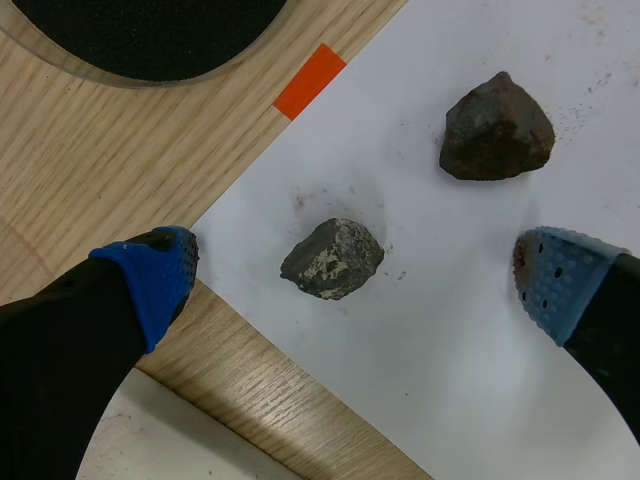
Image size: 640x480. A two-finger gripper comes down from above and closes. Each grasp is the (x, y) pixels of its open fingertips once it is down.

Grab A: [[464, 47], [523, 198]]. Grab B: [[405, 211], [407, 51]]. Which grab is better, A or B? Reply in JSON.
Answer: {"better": "A", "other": "slips"}

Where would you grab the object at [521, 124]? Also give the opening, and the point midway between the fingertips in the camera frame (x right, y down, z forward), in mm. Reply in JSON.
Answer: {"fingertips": [[450, 215], [536, 26]], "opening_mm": 48, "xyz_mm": [42, -30, 99]}

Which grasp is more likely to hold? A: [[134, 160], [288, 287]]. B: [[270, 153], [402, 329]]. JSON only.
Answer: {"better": "B", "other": "slips"}

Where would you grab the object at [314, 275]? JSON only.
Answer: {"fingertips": [[316, 308], [364, 178]]}

